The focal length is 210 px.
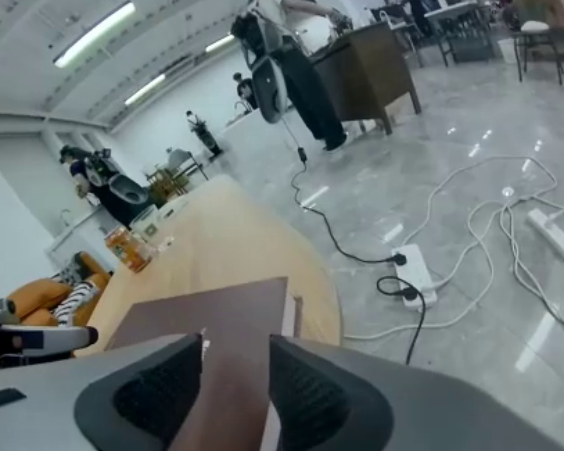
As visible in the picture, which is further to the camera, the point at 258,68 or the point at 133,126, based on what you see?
the point at 133,126

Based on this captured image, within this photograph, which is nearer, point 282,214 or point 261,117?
point 282,214

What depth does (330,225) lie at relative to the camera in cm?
99.1

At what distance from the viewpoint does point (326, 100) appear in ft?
4.943

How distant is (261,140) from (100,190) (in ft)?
8.123

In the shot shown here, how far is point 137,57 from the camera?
3.138 meters

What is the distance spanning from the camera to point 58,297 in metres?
0.909

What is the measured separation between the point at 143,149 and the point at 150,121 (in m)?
0.842

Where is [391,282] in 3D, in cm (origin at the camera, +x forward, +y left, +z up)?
(60.6, -33.2, -16.4)

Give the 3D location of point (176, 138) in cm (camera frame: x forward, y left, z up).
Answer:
(532.2, 296.3, 261.2)

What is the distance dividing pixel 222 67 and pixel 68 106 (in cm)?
431.4

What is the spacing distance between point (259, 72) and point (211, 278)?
4.936 ft

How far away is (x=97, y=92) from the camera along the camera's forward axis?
307.6 cm

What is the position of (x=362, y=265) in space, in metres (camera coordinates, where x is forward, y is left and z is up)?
(0.717, -0.278, -0.135)

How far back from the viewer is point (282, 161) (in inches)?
89.25

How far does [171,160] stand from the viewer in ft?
11.204

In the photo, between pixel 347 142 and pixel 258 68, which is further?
pixel 347 142

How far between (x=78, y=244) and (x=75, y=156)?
1114 millimetres

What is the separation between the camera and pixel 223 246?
32.9 centimetres

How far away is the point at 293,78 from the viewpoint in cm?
137.3

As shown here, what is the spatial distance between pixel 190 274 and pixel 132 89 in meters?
6.224

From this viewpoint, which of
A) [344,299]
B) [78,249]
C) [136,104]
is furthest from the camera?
[136,104]

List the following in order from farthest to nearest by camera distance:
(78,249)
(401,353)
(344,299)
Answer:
(78,249) > (344,299) > (401,353)
